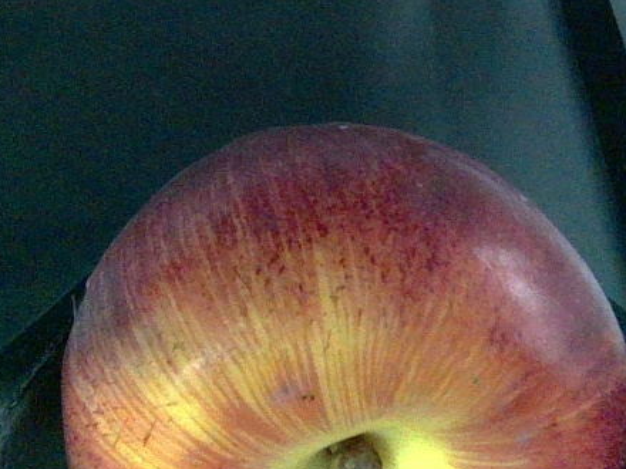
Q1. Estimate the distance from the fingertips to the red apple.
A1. ~0.045 m

